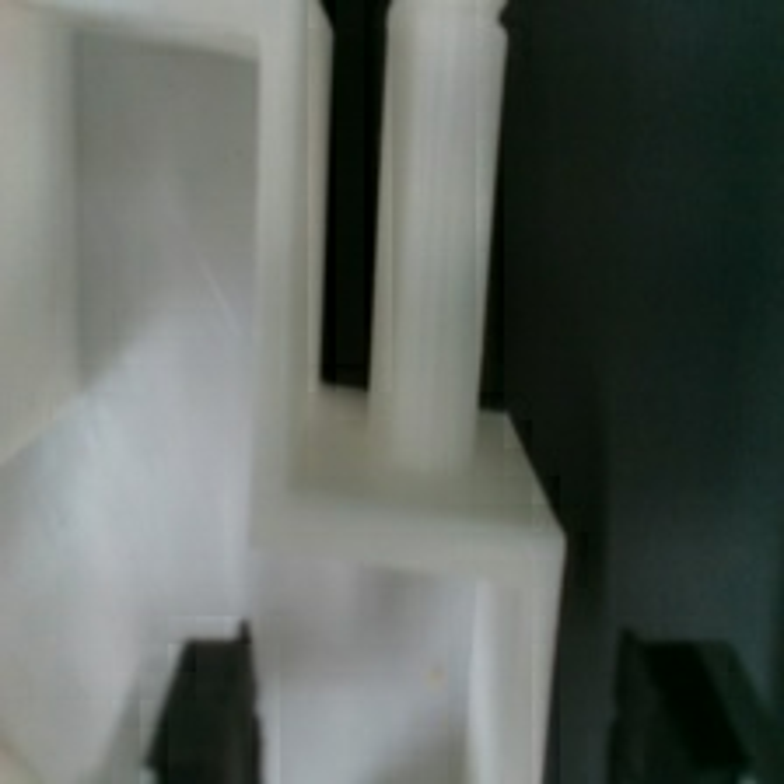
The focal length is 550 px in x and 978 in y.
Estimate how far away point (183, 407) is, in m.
0.09
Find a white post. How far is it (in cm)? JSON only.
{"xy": [439, 215], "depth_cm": 6.7}
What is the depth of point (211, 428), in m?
0.09
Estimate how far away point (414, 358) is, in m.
0.07
